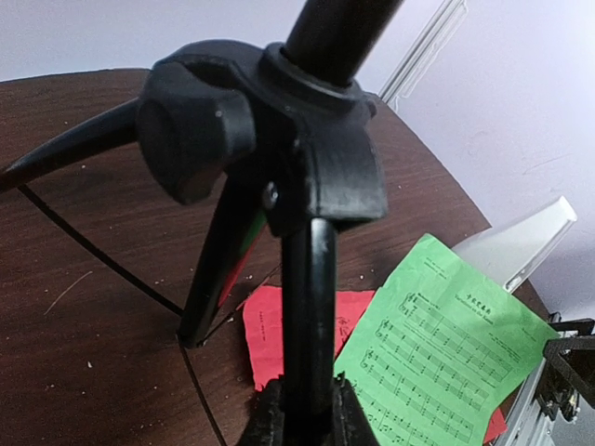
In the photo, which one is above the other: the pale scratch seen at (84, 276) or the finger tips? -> the pale scratch seen at (84, 276)
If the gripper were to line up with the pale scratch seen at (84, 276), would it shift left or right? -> left
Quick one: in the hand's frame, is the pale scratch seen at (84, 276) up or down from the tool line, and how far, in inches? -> 1.3 in down
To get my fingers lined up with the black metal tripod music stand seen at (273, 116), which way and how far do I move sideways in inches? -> 0.3 in left
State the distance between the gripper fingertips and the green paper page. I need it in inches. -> 11.0 in
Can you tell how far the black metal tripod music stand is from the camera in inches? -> 2.4 in
